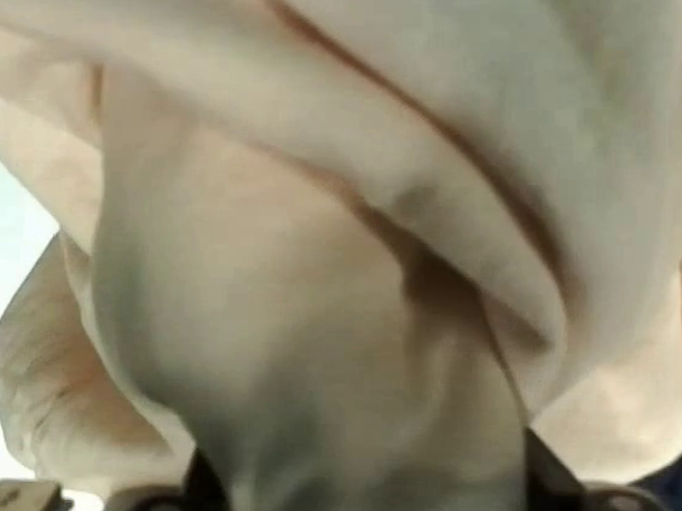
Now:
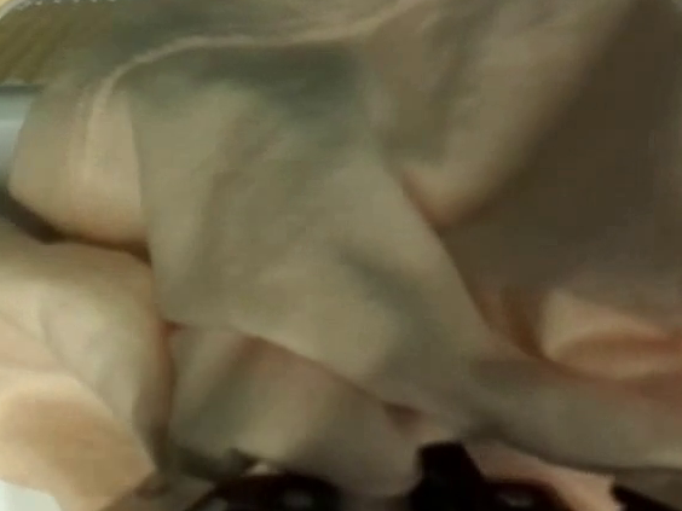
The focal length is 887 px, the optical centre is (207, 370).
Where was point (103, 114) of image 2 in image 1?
out of view
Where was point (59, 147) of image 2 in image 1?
out of view
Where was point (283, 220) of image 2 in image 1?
out of view
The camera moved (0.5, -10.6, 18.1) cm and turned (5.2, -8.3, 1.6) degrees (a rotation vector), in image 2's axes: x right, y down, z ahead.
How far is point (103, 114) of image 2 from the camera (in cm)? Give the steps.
Same point in image 1: out of view, so can't triangulate
Depth ≈ 15.2 cm
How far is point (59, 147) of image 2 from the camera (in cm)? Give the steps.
Same point in image 1: out of view, so can't triangulate
Depth ≈ 15.8 cm
